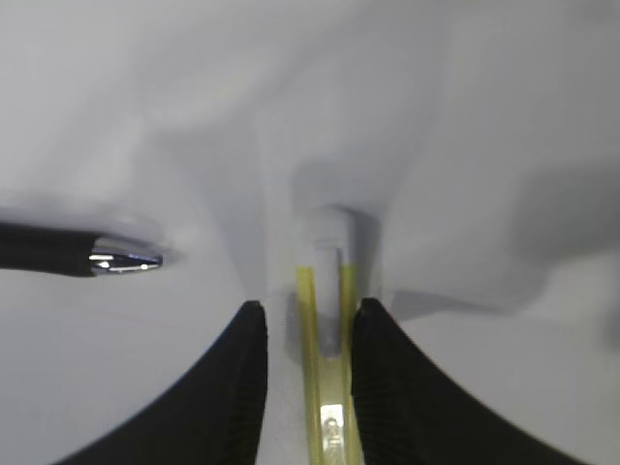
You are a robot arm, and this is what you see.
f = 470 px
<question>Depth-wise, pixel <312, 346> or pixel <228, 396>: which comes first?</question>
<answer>Pixel <228, 396>.</answer>
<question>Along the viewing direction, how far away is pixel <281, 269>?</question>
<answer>5.1 inches.</answer>
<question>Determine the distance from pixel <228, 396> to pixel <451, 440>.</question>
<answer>1.3 inches.</answer>
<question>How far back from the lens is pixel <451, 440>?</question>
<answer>2.5 inches.</answer>
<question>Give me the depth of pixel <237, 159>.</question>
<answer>4.8 inches.</answer>
